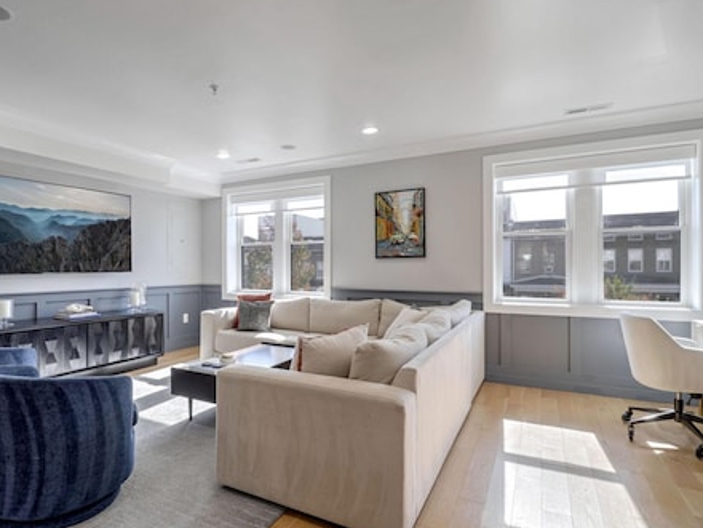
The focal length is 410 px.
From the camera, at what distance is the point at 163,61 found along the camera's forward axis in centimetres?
256

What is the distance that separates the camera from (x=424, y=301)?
4.89m

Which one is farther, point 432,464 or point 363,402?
point 432,464

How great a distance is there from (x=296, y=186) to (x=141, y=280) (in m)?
2.46

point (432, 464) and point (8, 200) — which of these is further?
point (8, 200)

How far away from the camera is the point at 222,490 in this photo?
86.2 inches

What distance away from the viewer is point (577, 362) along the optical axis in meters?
4.36

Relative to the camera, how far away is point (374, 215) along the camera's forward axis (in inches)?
202

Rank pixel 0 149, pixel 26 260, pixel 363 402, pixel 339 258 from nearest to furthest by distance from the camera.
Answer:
1. pixel 363 402
2. pixel 0 149
3. pixel 26 260
4. pixel 339 258

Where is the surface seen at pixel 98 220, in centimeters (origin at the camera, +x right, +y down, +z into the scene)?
(-309, -53, 463)

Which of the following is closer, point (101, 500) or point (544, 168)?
point (101, 500)

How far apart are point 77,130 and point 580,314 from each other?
5197mm

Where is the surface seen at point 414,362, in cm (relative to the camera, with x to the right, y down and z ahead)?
(29, 49, 212)

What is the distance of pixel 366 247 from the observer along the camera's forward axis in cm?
520

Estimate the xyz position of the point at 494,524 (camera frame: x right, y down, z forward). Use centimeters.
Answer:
(67, 126, 213)

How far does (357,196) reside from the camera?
17.2ft

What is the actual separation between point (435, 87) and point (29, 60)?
280 cm

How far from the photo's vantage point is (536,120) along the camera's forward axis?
4143 mm

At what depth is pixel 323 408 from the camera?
193cm

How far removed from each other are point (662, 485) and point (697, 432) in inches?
28.9

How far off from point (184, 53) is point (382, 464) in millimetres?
2568

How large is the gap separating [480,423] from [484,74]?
2603 mm

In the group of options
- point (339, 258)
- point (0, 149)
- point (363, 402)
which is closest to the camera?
point (363, 402)
